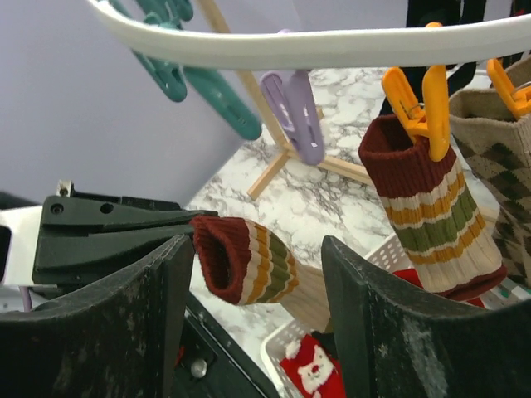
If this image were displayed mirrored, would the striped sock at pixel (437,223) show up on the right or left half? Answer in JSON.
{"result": "left"}
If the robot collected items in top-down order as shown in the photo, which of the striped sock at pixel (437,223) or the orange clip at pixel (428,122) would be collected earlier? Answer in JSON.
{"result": "the orange clip"}
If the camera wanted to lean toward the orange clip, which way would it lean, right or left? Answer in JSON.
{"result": "right"}
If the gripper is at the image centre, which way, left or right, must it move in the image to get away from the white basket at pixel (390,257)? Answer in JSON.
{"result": "left"}
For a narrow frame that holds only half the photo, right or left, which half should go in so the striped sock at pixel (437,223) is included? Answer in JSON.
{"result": "right"}
